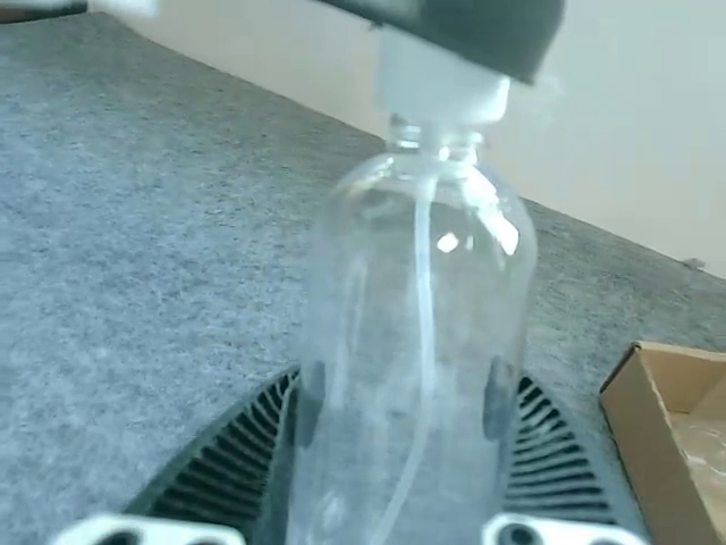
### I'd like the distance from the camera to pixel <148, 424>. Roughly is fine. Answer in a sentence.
It's 216 mm away.

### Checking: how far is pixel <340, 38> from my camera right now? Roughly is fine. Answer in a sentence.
The depth is 470 mm.

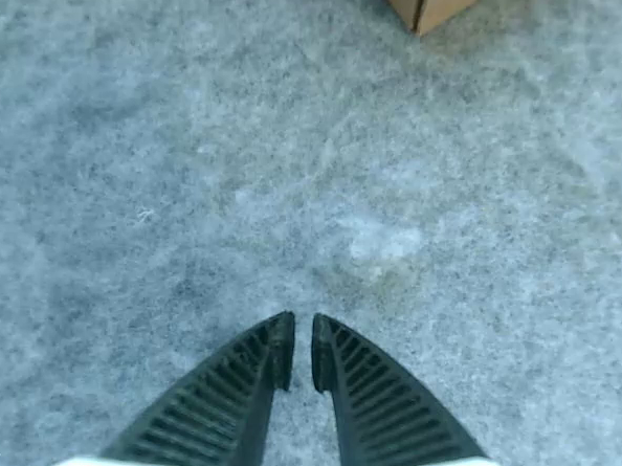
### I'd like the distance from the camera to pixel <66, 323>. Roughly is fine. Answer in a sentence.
It's 148 mm away.

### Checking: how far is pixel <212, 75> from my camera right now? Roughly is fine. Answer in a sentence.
The depth is 155 mm.

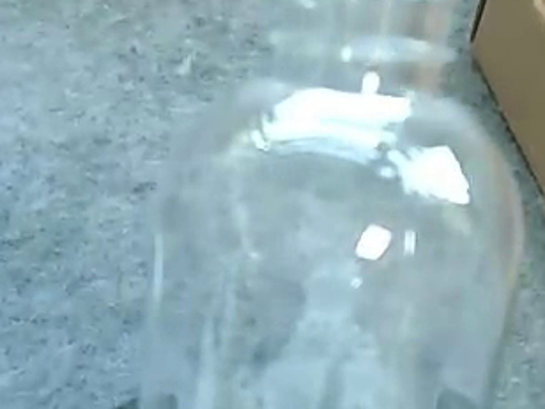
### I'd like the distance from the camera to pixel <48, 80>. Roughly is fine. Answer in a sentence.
It's 249 mm away.

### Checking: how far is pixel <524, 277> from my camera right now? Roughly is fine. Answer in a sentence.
The depth is 207 mm.

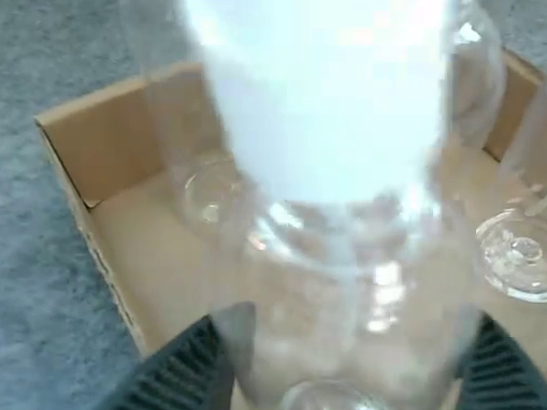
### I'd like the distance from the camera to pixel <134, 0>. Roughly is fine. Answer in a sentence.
It's 117 mm away.

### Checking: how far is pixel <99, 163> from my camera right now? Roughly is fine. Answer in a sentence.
The depth is 174 mm.

